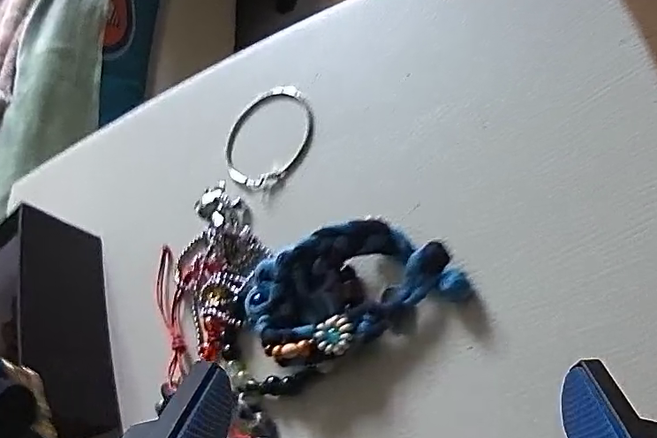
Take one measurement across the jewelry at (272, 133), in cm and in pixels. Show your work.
Real size ~ 5.3 cm
Edge pixels: (231, 179), (306, 98)
Size in the image = sqrt((306 - 231)**2 + (179 - 98)**2) = 110 px
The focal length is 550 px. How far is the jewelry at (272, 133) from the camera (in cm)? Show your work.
Distance from the camera = focal length * real size / size in the image = 550 * 5.3 / 110 = 26.5 cm
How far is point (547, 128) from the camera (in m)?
0.196
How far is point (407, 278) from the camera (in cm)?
19.1
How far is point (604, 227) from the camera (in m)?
0.175
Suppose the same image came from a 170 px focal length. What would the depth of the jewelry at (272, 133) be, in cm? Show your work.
Distance from the camera = focal length * real size / size in the image = 170 * 5.3 / 110 = 8.2 cm
